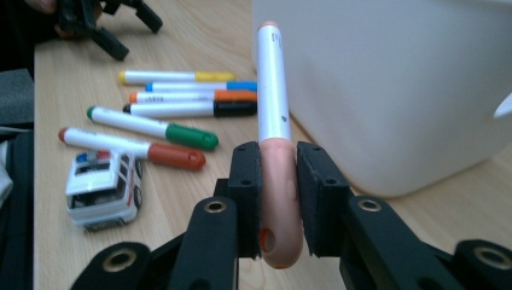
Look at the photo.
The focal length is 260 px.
Query: Can the hand, opened 3 centimeters, get around the white marker at (273,91)? Yes or no?
Result: yes
Query: How distant is the white bin at (387,91) from the small white toy car at (103,184), in centimeters?
Result: around 18 centimeters
Query: What's the z-distance of the small white toy car at (103,184) from the camera, in centimeters?
Result: around 16 centimeters
